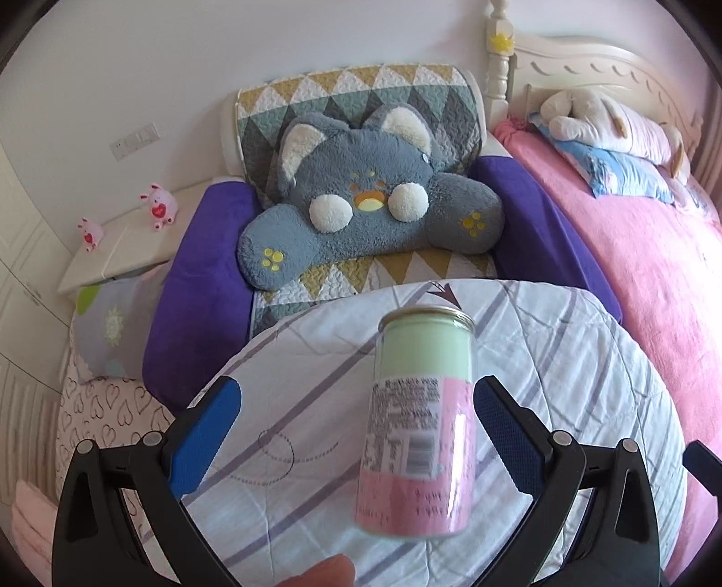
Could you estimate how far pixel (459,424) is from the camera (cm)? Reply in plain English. The range from the camera to pixel (459,424) is 12.8 cm.
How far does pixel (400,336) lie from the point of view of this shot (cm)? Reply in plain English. The z-distance from the camera to pixel (400,336) is 16.3 cm.
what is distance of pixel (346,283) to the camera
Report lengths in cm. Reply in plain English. The depth of pixel (346,283) is 68.4 cm.
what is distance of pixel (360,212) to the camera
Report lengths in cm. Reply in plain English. Pixel (360,212) appears at a camera distance of 62.6 cm.
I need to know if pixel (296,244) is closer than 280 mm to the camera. No
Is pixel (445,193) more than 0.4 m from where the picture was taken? Yes
